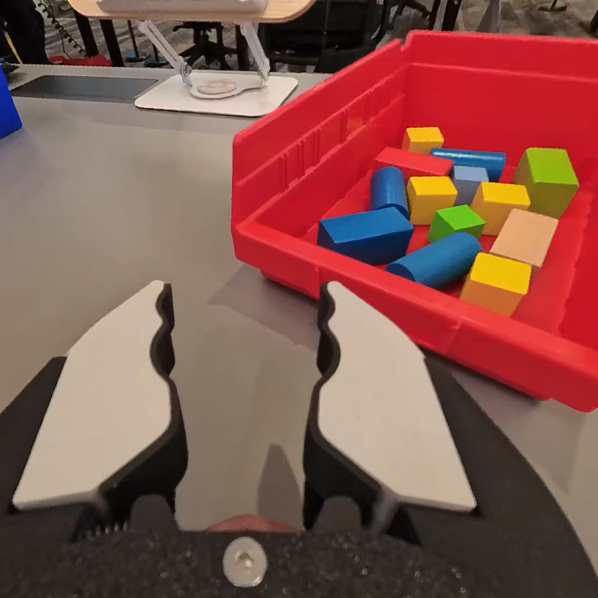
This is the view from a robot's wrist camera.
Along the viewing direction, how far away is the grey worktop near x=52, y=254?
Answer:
The grey worktop near x=52, y=254 sits about 11.3in away.
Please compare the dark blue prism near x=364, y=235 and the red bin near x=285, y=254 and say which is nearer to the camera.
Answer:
The nearer one is the red bin.
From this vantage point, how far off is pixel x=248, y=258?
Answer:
9.4in or so.
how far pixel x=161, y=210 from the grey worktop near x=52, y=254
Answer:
About 4.2in apart.
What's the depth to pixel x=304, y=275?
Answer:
Looks like 8.7in.
